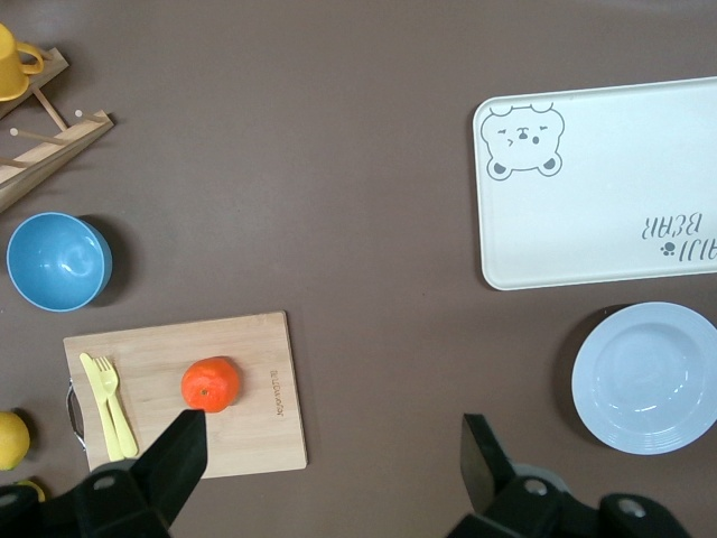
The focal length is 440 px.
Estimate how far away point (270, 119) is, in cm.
60.6
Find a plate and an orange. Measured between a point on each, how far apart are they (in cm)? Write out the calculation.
Plate: at (645, 367), depth ≈ 62.6 cm
Orange: at (210, 381), depth ≈ 57.4 cm
Gap across the image ≈ 61.5 cm
Depth gap = 62.6 - 57.4 = 5.2 cm
Straight-line distance = sqrt(gap across the image^2 + depth gap^2) = sqrt(61.5^2 + 5.2^2) = 61.7 cm
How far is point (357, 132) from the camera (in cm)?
60.6
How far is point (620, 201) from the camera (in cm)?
60.6
